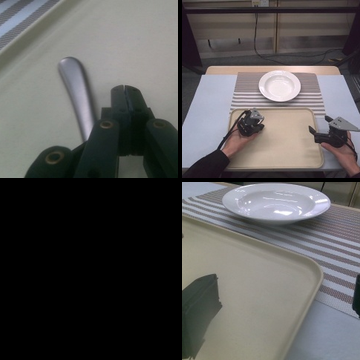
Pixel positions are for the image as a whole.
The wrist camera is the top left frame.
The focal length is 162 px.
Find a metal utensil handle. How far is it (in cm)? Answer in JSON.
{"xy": [75, 89], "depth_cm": 11.9}
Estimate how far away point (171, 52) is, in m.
0.133
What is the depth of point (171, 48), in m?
0.134
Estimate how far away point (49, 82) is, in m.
0.122
